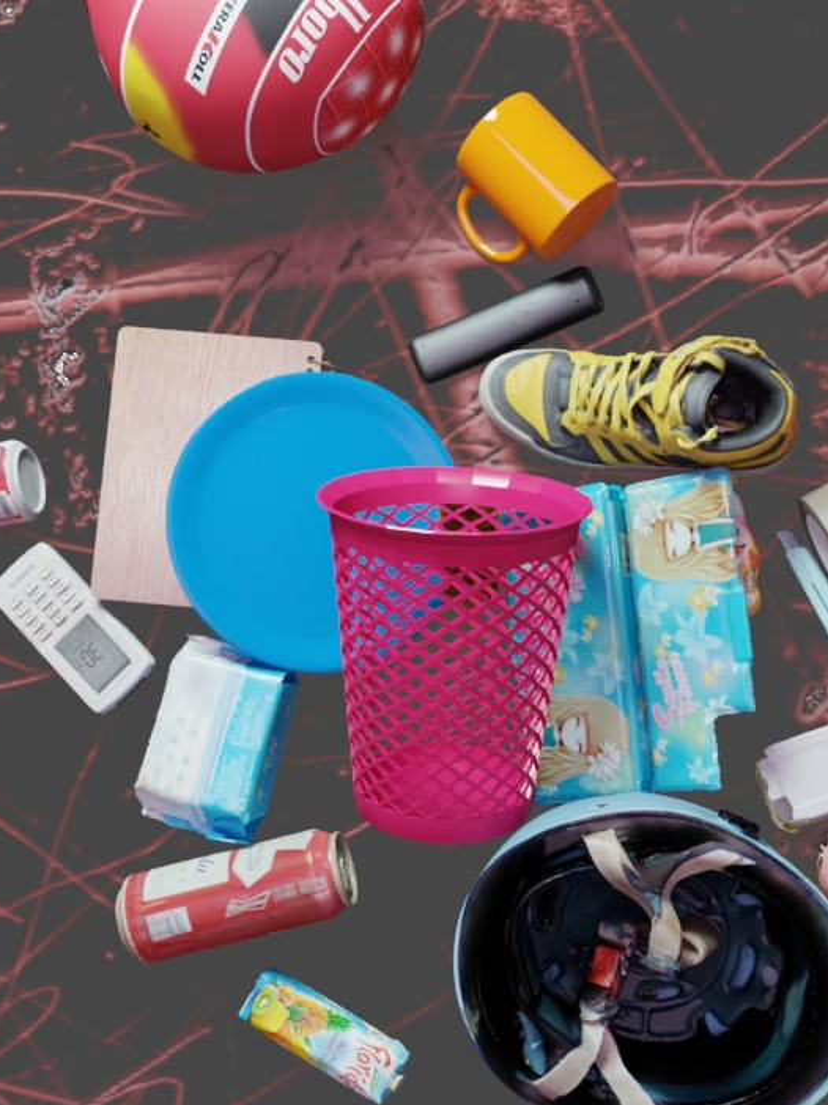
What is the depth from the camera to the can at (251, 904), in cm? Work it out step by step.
Edges: (116, 924), (354, 864)
Actual span across the line of sight ≈ 18.1 cm
Span in the image = √((354 − 116)² + (924 − 864)²) = 245 px
Focal length ≈ 1440 px
Distance = focal length × actual span ÷ span in the image = 1440 × 18.1 ÷ 245 = 106.4 cm
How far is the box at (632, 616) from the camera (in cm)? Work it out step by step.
Edges: (647, 480), (647, 791)
Actual span across the line of sight ≈ 22.2 cm
Span in the image = 791 − 480 = 311 px
Distance = focal length × actual span ÷ span in the image = 1440 × 22.2 ÷ 311 = 102.8 cm
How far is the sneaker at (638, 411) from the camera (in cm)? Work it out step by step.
Edges: (480, 401), (798, 401)
Actual span across the line of sight ≈ 22.8 cm
Span in the image = 798 − 480 = 318 px
Distance = focal length × actual span ÷ span in the image = 1440 × 22.8 ÷ 318 = 103.2 cm
